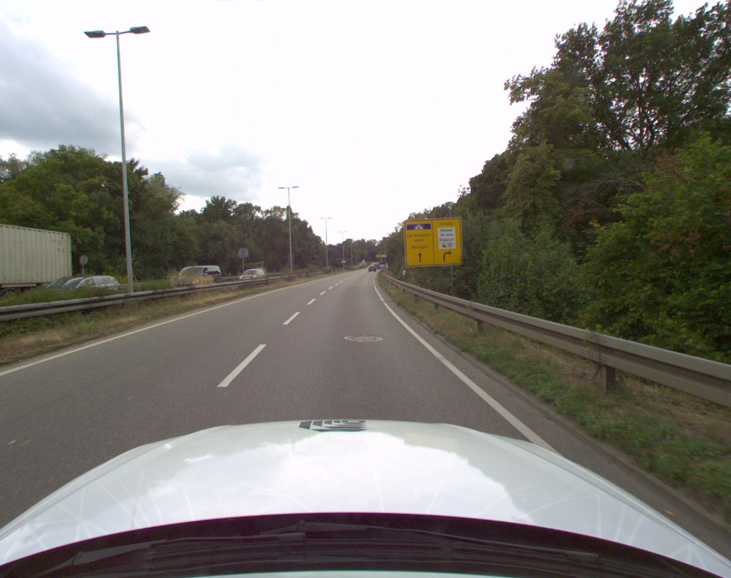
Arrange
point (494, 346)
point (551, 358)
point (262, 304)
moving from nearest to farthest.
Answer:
point (551, 358)
point (494, 346)
point (262, 304)

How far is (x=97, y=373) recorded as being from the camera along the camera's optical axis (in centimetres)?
571

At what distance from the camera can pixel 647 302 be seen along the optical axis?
8.99m

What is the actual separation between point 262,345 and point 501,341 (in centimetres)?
452

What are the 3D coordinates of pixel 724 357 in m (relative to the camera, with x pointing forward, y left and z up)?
(6.85, -5.40, -1.00)

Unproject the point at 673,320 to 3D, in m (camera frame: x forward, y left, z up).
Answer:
(7.39, -5.08, -0.50)

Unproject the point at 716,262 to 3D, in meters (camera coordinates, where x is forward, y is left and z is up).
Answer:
(8.15, -6.39, 0.50)

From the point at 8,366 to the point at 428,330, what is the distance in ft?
27.3

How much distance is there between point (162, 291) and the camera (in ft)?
50.8

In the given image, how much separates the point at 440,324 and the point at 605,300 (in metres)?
4.02

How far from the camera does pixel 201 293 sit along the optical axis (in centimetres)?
1969

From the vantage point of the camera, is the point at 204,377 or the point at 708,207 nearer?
the point at 204,377

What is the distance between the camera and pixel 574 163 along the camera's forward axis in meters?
24.0

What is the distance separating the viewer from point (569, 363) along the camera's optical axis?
667cm

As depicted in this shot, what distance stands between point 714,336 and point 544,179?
584 inches

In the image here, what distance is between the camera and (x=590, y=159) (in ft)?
74.9

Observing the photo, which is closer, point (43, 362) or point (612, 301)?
point (43, 362)

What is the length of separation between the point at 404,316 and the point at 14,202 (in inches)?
1536

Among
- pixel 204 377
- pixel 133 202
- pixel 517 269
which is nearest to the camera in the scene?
pixel 204 377

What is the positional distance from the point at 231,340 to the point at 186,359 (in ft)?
5.95

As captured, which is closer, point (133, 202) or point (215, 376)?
point (215, 376)

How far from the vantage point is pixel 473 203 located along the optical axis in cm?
6100

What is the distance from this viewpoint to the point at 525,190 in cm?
2337
